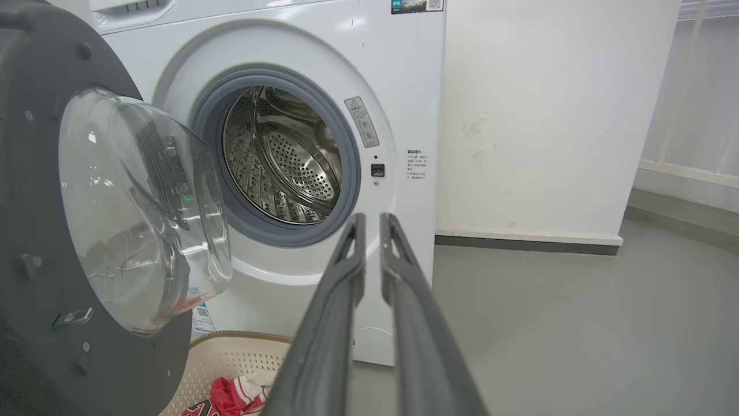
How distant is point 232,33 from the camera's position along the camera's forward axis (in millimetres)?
442

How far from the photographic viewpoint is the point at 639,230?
3.720 ft

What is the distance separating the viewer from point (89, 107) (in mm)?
226

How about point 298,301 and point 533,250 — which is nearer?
point 298,301

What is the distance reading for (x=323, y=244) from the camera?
0.562 meters

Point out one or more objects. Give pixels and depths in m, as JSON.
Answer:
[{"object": "washing machine", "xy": [404, 74], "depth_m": 0.393}]

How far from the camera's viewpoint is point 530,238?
3.422 feet

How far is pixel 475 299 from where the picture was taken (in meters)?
0.857

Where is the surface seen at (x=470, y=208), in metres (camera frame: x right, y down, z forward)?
(0.389, 0.018, 1.062)

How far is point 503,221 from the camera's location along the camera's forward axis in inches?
41.46

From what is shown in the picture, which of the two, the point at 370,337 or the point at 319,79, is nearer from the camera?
the point at 319,79

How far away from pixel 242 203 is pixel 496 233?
890 millimetres

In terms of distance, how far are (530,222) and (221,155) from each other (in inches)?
39.99

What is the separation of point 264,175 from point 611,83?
3.540 feet

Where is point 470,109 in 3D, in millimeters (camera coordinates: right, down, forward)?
(341, -309, 931)

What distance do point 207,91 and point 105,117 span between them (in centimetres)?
29.3

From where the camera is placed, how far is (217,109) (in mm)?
525
